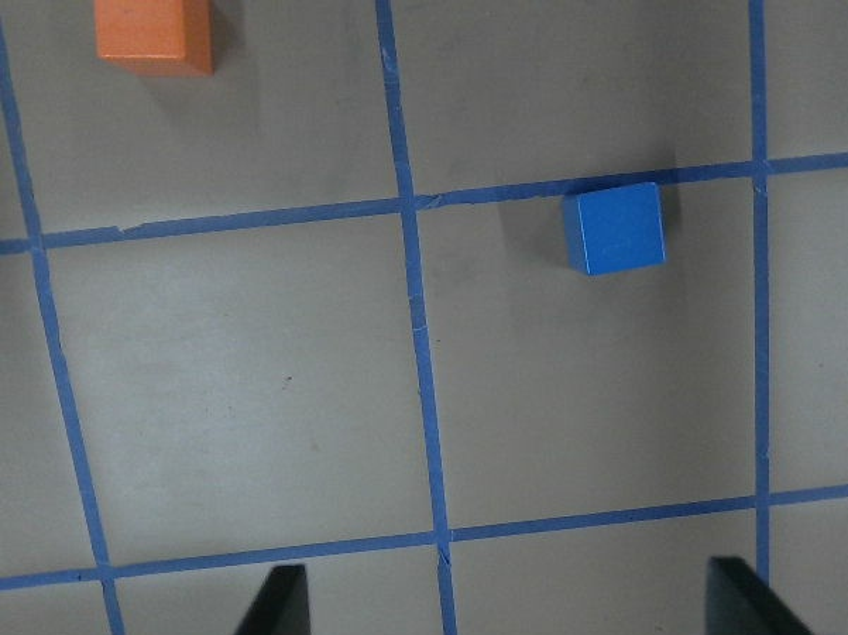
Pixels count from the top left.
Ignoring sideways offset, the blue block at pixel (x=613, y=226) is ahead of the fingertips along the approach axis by 244mm.
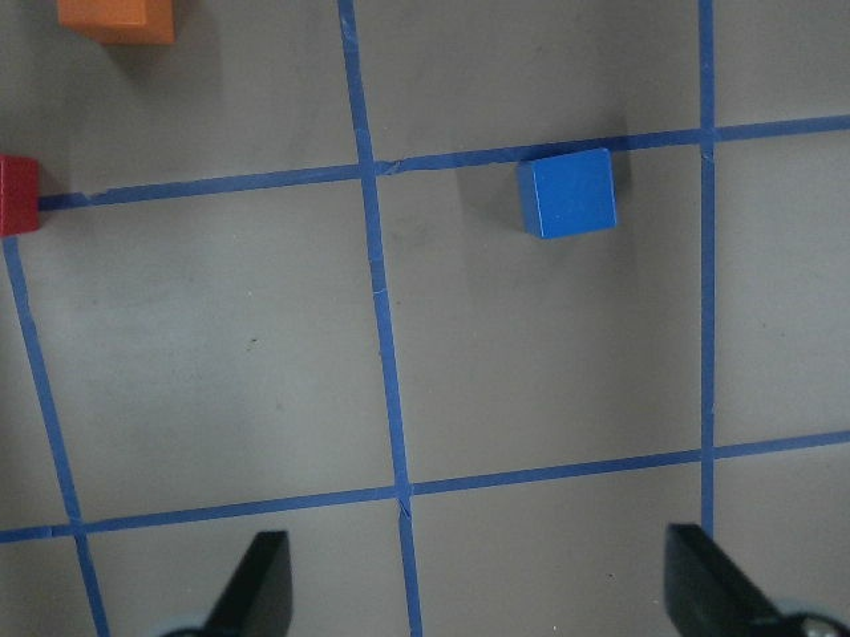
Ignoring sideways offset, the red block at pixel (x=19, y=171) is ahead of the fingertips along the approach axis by 230mm.
